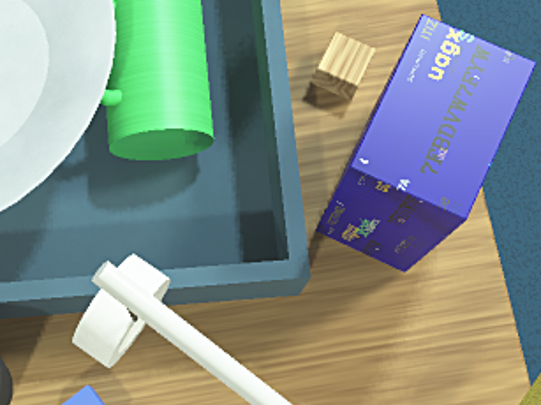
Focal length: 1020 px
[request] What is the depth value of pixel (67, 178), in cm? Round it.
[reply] Around 71 centimeters
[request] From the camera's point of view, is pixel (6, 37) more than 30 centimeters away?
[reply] Yes
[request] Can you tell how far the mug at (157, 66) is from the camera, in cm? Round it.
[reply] Around 66 centimeters
